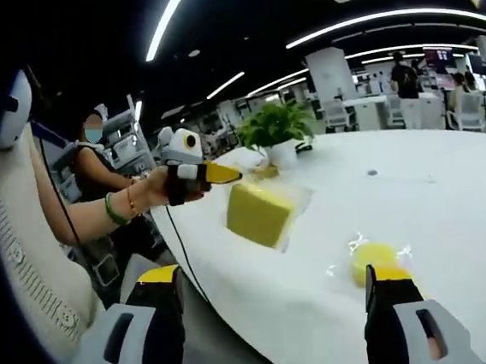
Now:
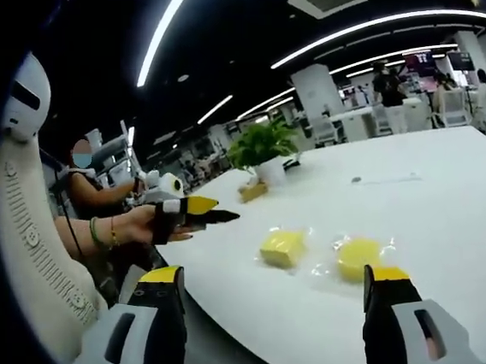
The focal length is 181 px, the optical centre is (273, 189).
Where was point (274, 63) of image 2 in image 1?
[289, 43]
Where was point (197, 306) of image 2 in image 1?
[200, 297]
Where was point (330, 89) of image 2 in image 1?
[345, 73]
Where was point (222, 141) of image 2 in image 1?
[230, 117]
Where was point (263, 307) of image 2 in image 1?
[272, 304]
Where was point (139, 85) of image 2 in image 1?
[147, 59]
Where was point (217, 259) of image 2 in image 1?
[224, 245]
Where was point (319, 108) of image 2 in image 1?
[332, 91]
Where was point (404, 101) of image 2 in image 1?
[419, 94]
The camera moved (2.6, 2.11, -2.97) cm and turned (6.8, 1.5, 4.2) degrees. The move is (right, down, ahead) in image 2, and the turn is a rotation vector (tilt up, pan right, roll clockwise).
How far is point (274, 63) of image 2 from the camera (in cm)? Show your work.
In image 1: (289, 43)
Lens distortion: too large to triangulate
Estimated depth ≈ 360.0 cm
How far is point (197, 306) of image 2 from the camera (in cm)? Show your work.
In image 1: (200, 297)
Lens distortion: too large to triangulate
Estimated depth ≈ 33.7 cm
